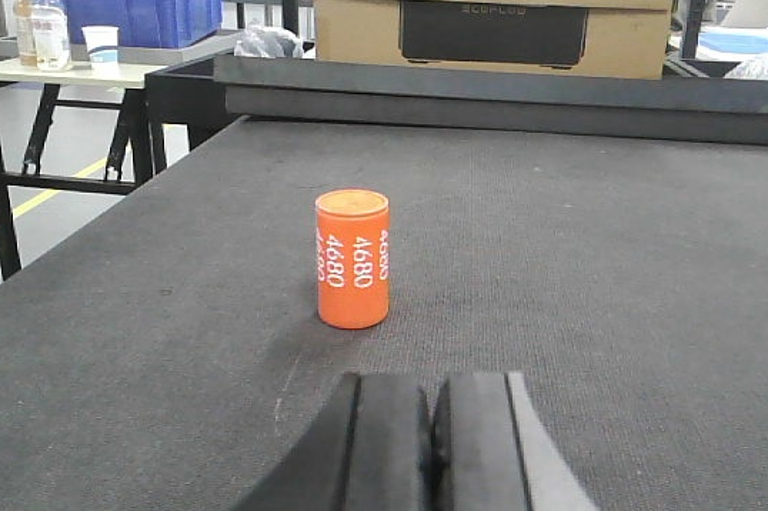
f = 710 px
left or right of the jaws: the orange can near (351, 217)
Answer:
left
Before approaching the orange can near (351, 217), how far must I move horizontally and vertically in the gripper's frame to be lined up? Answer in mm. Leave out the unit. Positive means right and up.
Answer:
(-37, -83)
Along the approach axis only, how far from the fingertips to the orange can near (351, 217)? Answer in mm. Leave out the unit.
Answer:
292
